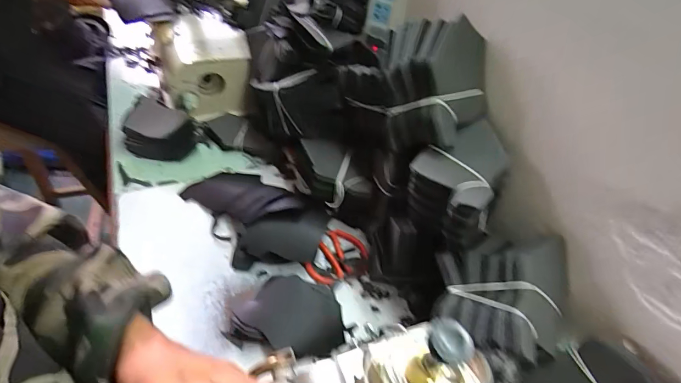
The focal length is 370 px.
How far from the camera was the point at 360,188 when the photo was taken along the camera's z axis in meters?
0.609

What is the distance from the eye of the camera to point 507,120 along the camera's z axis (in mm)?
502

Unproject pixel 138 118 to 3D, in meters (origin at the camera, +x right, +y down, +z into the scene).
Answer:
(-0.396, -0.143, 0.715)

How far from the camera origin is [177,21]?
79.2cm

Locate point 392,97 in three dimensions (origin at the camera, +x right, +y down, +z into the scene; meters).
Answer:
(0.077, -0.139, 0.540)

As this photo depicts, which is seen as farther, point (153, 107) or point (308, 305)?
point (153, 107)

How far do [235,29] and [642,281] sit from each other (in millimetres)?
857

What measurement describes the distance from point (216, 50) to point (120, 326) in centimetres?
65.5

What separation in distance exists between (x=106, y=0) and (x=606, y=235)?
0.955 meters

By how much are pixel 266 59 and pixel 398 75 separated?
308mm

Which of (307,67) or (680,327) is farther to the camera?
(307,67)

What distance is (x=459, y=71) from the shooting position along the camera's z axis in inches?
19.26

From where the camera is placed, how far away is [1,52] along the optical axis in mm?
752

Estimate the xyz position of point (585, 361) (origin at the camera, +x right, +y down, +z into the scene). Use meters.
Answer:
(0.268, 0.186, 0.400)

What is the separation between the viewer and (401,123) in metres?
0.526

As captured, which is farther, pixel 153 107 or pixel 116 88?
pixel 116 88

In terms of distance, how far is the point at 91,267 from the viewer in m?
0.283

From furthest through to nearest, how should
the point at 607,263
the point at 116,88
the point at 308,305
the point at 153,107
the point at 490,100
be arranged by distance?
the point at 116,88
the point at 153,107
the point at 308,305
the point at 490,100
the point at 607,263

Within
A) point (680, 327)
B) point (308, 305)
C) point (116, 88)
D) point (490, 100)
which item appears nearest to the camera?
point (680, 327)

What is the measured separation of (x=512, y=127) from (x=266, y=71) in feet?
1.479

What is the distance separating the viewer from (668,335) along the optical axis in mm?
373

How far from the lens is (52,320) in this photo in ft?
0.887

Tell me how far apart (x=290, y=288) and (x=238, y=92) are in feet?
1.483
